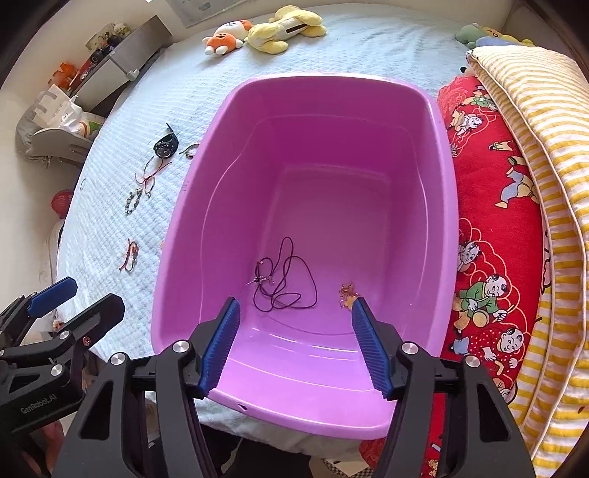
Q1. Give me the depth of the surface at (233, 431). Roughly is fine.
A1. 32 centimetres

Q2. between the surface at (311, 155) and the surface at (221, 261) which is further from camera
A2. the surface at (311, 155)

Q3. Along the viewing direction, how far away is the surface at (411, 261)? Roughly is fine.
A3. 22 centimetres

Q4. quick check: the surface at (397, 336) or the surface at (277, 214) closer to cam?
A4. the surface at (397, 336)

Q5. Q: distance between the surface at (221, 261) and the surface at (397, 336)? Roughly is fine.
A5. 24 centimetres

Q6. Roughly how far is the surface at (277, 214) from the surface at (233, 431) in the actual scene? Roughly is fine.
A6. 42 centimetres

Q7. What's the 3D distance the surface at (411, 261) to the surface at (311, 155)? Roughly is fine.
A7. 24 centimetres

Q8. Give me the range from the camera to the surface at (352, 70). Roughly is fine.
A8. 42 centimetres

